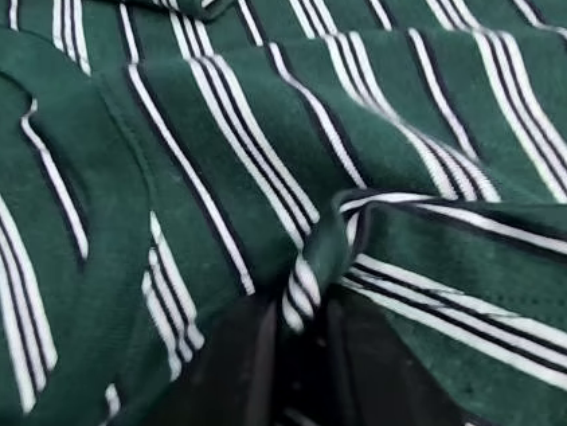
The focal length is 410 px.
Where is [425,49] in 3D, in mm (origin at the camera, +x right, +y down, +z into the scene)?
(46, -52, 132)

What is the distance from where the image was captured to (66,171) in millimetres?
128

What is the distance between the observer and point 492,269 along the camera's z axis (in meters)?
0.09

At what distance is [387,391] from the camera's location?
0.06 metres

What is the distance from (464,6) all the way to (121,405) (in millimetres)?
164

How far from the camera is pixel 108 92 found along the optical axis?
0.432 ft

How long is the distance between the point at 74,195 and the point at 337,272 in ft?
0.27

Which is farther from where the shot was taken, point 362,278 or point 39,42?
point 39,42

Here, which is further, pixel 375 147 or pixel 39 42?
pixel 39 42

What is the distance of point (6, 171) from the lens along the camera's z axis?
0.13 meters

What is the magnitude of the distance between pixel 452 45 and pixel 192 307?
11.2cm

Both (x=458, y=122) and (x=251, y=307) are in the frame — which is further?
(x=458, y=122)

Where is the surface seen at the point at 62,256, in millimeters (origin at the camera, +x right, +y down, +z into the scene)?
(-61, 12, 118)

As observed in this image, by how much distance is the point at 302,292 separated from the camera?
86 millimetres

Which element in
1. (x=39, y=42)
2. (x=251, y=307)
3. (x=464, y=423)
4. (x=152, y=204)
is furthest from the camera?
(x=39, y=42)

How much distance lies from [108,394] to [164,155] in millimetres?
64

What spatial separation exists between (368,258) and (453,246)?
20mm

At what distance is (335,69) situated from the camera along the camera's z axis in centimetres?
13.4

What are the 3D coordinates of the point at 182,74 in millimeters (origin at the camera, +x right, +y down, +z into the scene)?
(-29, -40, 126)

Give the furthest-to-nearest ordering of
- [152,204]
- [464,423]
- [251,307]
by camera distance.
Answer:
[152,204] → [251,307] → [464,423]

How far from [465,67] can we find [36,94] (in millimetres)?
136

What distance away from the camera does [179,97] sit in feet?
0.41

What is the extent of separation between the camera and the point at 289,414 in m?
0.08
